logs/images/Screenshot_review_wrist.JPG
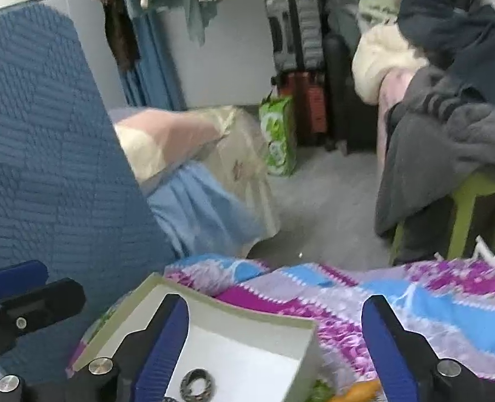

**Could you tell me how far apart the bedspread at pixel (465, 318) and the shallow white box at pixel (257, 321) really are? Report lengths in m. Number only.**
0.288

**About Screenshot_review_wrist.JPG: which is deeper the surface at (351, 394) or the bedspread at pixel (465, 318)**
bedspread at pixel (465, 318)

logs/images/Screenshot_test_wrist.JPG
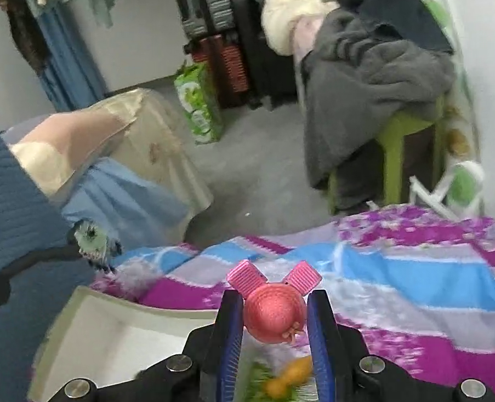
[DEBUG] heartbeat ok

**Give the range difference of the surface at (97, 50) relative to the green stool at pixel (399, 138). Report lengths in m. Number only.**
1.453

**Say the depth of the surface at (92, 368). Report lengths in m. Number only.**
0.412

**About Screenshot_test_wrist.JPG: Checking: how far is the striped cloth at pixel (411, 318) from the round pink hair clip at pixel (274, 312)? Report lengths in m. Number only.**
0.323

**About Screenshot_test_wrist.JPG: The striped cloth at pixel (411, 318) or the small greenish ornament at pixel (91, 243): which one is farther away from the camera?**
striped cloth

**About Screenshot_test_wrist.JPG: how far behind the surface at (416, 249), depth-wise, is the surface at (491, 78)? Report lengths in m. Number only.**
0.162

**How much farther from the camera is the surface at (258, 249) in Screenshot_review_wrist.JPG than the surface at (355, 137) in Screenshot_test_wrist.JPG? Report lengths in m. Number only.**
0.510

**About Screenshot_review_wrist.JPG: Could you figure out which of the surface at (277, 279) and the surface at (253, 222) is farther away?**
surface at (253, 222)

